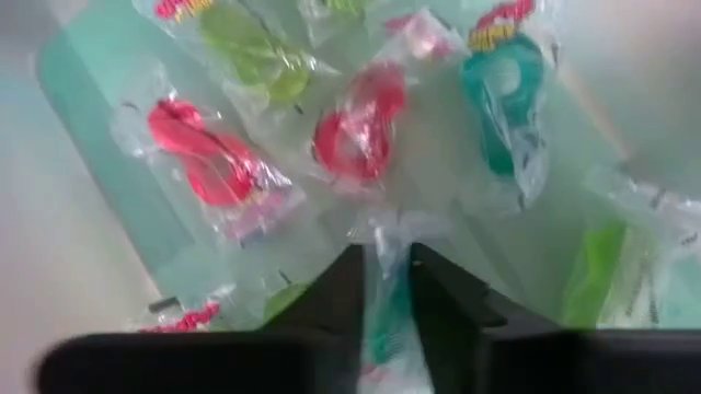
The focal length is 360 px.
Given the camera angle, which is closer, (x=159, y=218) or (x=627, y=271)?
(x=627, y=271)

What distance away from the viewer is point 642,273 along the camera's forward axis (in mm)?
112

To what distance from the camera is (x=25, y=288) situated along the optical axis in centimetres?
14.3

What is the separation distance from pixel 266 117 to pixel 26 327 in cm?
13.0

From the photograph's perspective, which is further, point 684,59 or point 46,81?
point 46,81

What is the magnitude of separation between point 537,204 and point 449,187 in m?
0.030

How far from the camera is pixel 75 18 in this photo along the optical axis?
5.50 inches

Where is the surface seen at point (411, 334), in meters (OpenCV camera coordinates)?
(0.018, 0.047, 0.121)

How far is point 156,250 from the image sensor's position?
0.138 m

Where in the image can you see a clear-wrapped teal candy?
(382,317)

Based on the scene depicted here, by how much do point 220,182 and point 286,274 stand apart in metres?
0.042

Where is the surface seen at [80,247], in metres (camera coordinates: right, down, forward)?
(-0.111, 0.020, 0.140)

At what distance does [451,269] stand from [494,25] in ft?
0.285

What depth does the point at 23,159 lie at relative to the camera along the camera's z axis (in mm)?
144

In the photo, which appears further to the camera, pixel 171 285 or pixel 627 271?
pixel 171 285

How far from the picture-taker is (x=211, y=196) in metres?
0.133

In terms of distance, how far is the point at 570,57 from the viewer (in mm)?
120

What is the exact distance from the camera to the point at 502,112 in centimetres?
11.8
